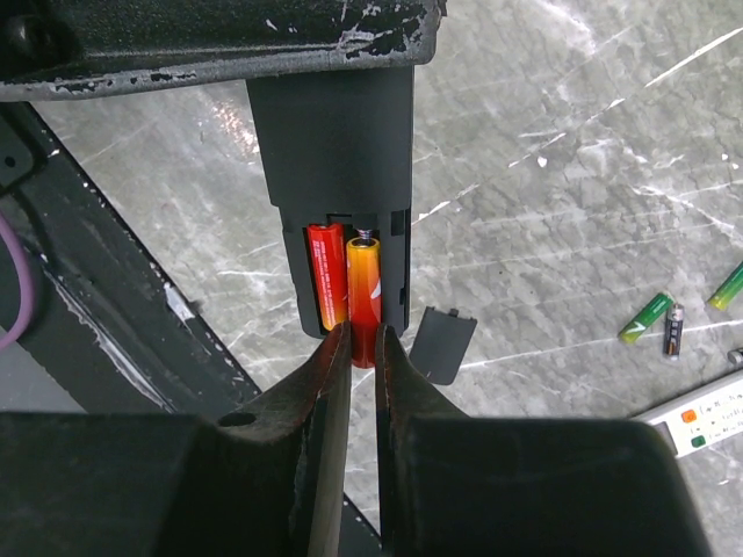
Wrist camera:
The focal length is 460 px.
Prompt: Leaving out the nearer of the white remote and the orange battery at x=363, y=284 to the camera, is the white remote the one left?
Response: yes

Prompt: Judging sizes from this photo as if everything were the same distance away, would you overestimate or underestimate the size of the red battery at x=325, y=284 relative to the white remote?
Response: overestimate

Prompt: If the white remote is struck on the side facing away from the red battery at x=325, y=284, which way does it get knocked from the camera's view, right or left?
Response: left

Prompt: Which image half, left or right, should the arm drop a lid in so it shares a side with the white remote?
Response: right

